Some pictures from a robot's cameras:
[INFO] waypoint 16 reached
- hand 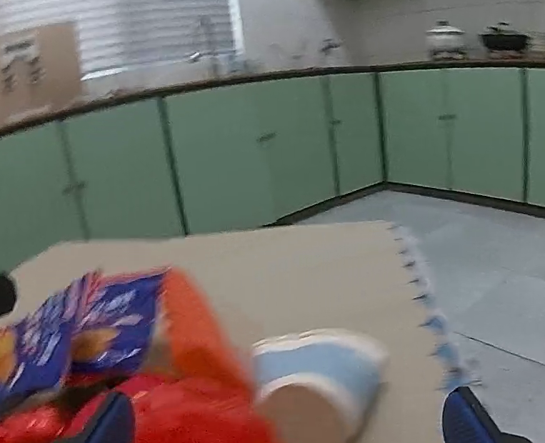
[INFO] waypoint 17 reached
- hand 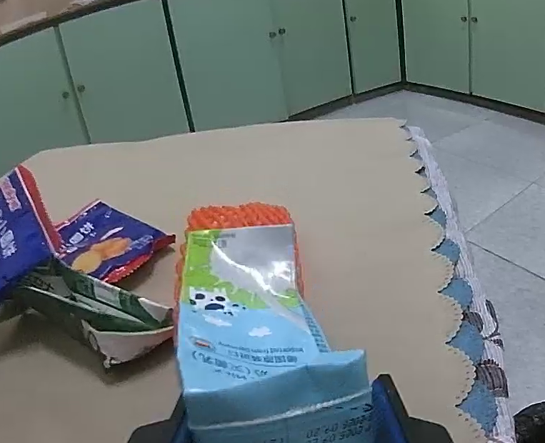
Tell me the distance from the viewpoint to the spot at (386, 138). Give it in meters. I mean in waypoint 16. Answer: 2.63m.
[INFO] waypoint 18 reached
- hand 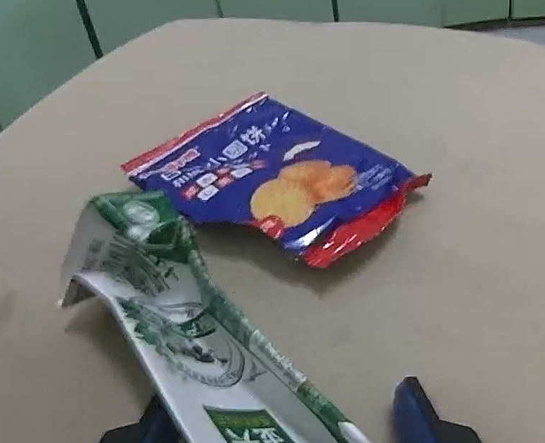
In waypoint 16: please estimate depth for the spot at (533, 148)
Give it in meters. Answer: 1.87m.
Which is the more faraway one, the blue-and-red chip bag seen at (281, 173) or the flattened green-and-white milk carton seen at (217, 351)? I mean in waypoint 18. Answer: The blue-and-red chip bag.
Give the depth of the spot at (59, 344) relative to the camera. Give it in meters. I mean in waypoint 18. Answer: 0.16m.
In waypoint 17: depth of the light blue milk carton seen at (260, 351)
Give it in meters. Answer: 0.12m.
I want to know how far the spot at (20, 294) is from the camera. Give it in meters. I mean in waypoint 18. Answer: 0.19m.
